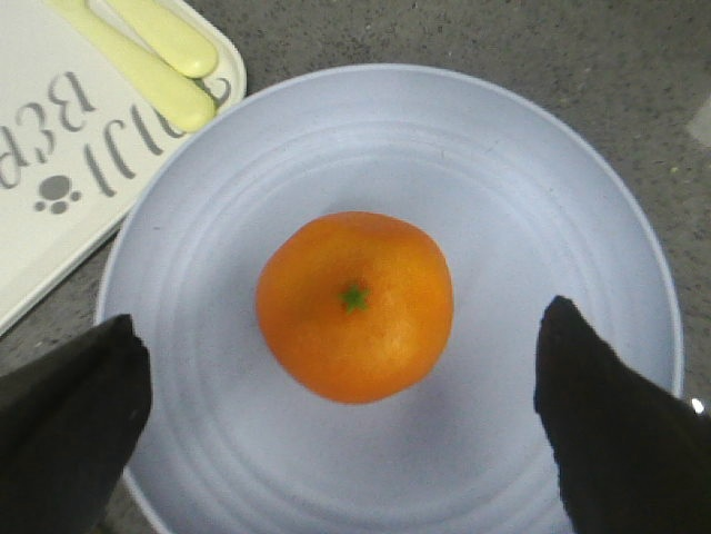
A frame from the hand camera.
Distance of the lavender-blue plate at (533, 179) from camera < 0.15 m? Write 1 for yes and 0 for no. 0
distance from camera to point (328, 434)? 0.217 m
